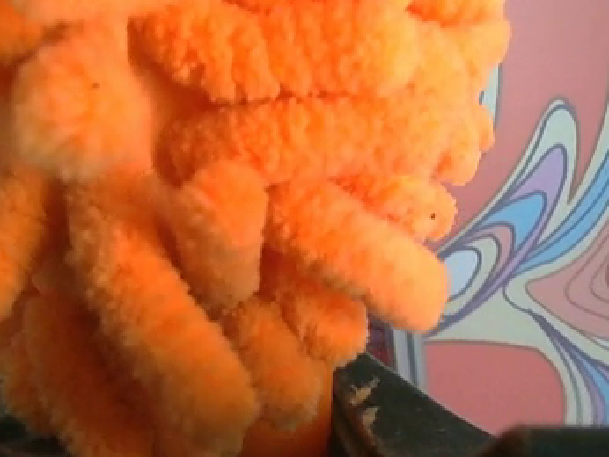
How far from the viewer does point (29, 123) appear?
0.064 meters

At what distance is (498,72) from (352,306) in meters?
0.612

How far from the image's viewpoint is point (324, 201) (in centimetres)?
7.5

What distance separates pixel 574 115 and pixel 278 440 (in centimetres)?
65.6

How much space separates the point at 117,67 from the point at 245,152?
0.049ft

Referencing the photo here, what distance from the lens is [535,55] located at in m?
0.647

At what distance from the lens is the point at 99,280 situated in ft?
0.226

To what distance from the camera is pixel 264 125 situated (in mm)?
70

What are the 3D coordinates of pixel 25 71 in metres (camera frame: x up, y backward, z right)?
(0.015, -0.063, -0.026)

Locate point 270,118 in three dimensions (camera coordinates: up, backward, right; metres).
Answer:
(0.011, -0.070, -0.004)

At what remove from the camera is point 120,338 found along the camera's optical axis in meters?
0.070

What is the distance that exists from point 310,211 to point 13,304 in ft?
0.107

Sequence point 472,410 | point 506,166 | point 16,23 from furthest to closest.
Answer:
point 472,410 → point 506,166 → point 16,23

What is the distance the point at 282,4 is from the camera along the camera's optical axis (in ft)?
0.230

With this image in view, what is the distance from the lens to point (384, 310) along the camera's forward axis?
80 millimetres

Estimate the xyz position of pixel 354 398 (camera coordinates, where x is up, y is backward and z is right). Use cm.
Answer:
(-2.2, -8.9, 0.6)

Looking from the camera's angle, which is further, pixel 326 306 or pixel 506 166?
pixel 506 166

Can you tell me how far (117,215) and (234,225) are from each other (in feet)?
0.039

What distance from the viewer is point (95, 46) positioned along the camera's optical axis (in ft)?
0.210

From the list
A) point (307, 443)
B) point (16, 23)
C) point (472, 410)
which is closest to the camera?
point (16, 23)

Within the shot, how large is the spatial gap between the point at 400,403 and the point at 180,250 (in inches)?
1.45

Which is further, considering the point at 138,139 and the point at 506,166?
the point at 506,166

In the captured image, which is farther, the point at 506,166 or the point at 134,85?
the point at 506,166
